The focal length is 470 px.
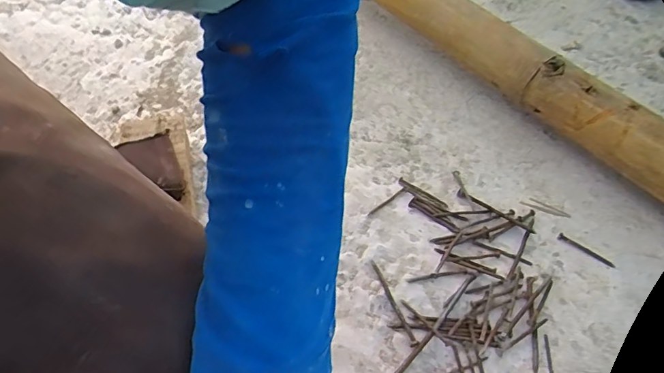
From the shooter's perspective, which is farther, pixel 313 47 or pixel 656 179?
pixel 656 179

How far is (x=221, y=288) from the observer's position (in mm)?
185

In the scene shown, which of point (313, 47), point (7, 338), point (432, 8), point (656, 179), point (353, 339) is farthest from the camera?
point (432, 8)

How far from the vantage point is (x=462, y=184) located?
43.7cm

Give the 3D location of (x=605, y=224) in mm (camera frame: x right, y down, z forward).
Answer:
(238, 34, 413)

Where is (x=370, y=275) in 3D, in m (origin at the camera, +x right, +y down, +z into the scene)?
(0.031, 0.072, 0.384)

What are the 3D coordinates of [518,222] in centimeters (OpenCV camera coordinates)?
(16.1, 3.1, 41.0)

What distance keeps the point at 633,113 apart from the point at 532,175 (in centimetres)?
9.6

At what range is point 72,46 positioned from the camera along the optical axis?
548mm

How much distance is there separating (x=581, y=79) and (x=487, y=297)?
21.9 cm

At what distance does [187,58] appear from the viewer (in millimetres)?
535

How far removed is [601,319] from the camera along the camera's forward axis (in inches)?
14.28

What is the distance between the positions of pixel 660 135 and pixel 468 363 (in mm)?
247

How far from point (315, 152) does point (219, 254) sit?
0.185ft

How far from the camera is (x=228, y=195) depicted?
0.609 feet

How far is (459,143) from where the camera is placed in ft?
1.533

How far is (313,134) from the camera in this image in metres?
0.181

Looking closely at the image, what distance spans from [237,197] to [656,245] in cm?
38.2

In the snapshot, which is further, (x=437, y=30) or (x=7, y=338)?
(x=437, y=30)

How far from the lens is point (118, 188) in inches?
9.24

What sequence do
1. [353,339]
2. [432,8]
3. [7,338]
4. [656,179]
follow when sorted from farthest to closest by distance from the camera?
[432,8] → [656,179] → [353,339] → [7,338]

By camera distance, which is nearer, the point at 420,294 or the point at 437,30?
the point at 420,294

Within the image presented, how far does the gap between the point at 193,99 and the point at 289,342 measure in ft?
1.245
